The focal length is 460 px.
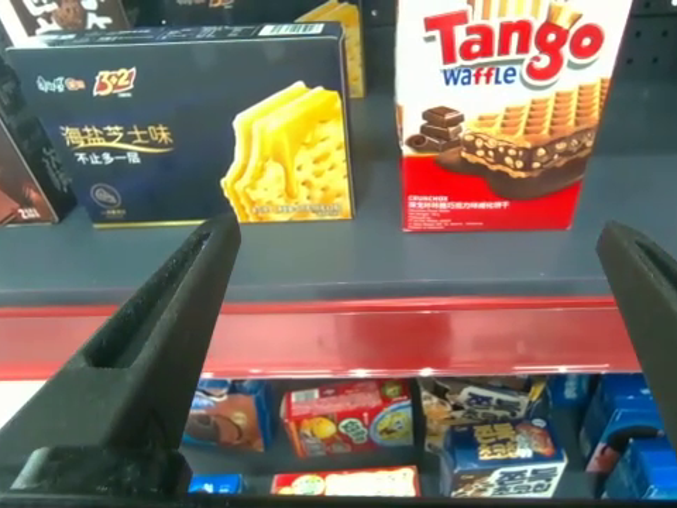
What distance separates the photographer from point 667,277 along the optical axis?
0.10 m

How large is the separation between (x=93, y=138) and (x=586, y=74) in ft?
0.82

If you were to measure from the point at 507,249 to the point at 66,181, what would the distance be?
0.28 meters

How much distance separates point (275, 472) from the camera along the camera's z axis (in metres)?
0.55

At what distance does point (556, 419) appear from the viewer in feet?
1.85

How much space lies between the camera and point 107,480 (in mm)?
67

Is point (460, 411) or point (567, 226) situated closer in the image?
point (567, 226)

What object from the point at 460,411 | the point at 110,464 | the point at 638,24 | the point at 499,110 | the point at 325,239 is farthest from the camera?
the point at 460,411

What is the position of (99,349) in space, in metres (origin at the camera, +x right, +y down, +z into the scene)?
(-0.041, 0.017, 0.085)

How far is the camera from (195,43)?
0.743ft

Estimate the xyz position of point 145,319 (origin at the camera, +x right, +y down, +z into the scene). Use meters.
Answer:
(-0.037, 0.013, 0.094)

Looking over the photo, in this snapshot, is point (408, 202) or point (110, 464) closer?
point (110, 464)

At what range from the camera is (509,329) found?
0.23m

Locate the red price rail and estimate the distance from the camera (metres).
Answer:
(397,332), 0.229 metres

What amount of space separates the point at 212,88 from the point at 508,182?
0.16m

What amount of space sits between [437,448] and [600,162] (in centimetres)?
38.2

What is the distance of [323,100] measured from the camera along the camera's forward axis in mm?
237

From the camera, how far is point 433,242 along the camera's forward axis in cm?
26.1
